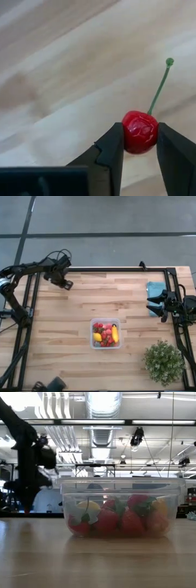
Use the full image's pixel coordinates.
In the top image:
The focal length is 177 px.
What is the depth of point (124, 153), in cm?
14.2
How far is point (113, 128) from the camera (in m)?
0.096
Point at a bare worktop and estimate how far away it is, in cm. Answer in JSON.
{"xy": [56, 81], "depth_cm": 12.8}
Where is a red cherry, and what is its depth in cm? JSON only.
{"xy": [139, 131], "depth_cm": 9.9}
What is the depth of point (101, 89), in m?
0.128
